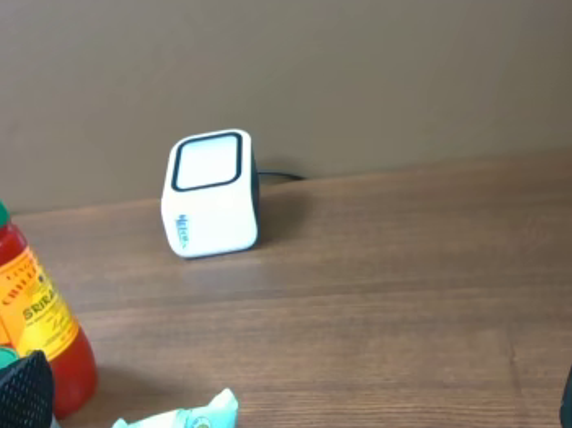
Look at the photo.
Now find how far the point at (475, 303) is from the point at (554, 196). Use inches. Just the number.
7.2
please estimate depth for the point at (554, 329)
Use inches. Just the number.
13.7
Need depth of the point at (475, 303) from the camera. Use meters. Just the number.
0.386
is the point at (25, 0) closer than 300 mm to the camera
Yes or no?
no
